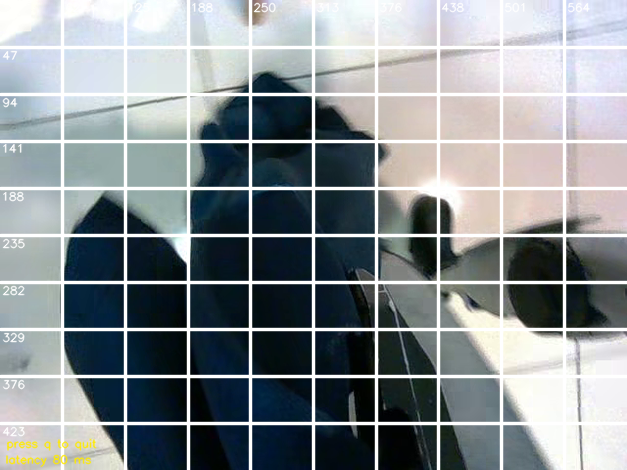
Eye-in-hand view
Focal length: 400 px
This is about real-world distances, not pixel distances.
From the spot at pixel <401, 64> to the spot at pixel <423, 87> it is 5.1 centimeters.
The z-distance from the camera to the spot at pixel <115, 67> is 61.4 centimeters.
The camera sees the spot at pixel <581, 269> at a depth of 32.3 centimeters.
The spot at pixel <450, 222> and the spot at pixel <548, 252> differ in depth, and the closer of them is the spot at pixel <548, 252>.
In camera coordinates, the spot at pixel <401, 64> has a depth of 63.7 centimeters.
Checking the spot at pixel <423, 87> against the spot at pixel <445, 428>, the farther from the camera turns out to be the spot at pixel <423, 87>.
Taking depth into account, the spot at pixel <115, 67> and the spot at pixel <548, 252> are 63.8 centimeters apart.
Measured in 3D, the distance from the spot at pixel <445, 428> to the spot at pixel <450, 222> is 58.3 centimeters.
